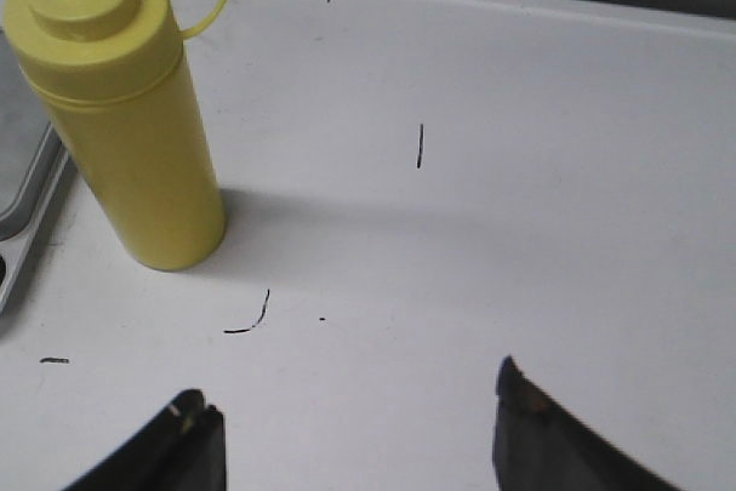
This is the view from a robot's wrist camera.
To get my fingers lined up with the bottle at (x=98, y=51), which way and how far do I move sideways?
Left by 0.093 m
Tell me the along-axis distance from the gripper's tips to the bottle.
0.133 m
